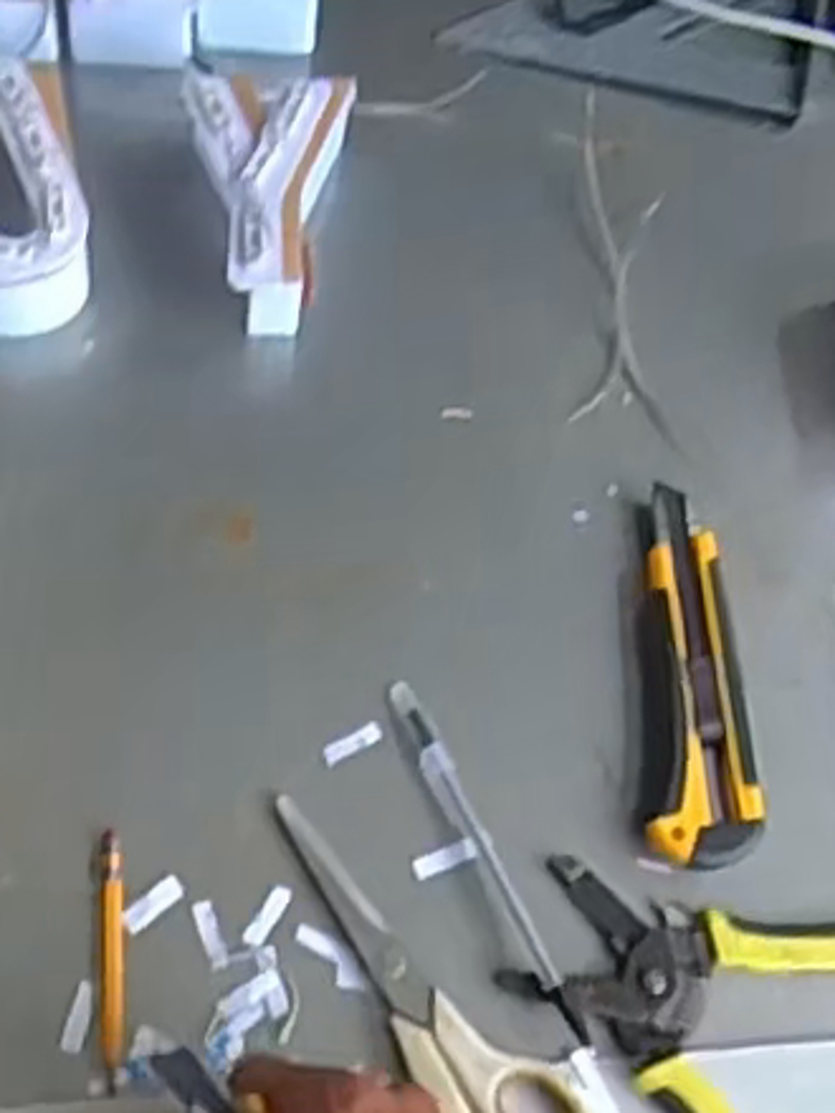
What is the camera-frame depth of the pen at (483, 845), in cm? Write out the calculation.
Opposite edges: (393, 681), (578, 1041)
Physical size across the line of sight ≈ 15.2 cm
Size in pixels = √((578 - 393)² + (1041 - 681)²) = 405 px
Focal length ≈ 1470 px
Distance from the camera = focal length · physical size / size in pixels = 1470 · 15.2 / 405 = 55.2 cm
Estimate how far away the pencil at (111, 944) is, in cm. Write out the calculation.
Opposite edges: (113, 830), (113, 1089)
Physical size across the line of sight ≈ 9.4 cm
Size in pixels = 1089 - 830 = 259 px
Distance from the camera = focal length · physical size / size in pixels = 1470 · 9.4 / 259 = 53.4 cm
